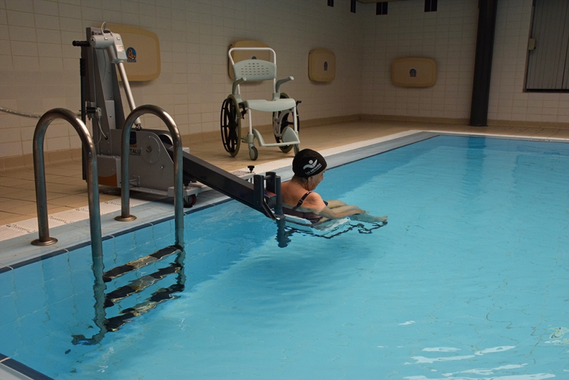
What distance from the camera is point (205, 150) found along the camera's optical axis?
618cm

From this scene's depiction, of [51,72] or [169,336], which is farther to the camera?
[51,72]

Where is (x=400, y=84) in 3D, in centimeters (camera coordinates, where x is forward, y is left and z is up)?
(1074, -243, 223)

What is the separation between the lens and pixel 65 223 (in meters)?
2.93

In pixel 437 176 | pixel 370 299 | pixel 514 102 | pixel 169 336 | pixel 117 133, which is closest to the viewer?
pixel 169 336

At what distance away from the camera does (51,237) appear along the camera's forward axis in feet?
8.73

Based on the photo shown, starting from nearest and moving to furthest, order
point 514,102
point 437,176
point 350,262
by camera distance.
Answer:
point 350,262 < point 437,176 < point 514,102

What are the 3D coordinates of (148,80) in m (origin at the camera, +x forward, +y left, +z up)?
(5.96, 1.59, 1.29)

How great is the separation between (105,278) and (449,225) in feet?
7.03

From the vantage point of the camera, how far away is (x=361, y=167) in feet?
17.1

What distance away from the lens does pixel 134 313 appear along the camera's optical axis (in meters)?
2.00

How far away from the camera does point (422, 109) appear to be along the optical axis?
10.8m

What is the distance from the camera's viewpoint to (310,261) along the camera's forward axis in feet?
8.58

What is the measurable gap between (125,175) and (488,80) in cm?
850

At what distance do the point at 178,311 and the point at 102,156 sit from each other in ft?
6.44

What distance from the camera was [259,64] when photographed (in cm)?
596

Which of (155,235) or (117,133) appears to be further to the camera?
(117,133)

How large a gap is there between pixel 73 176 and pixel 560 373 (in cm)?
399

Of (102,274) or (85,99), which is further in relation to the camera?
(85,99)

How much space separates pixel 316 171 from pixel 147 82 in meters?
3.83

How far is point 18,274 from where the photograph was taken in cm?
225

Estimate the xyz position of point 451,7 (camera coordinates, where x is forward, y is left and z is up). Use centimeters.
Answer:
(1008, -331, 361)

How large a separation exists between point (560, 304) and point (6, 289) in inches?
90.8
